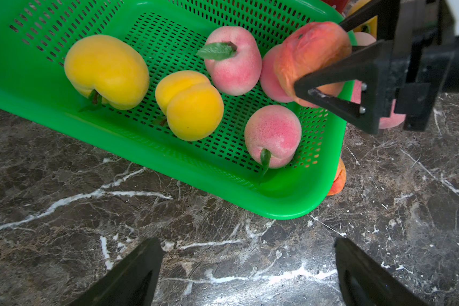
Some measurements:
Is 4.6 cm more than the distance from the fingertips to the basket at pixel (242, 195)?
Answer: No.
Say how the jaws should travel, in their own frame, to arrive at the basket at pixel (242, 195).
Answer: Left 0.4 cm, down 2.9 cm, forward 6.9 cm.
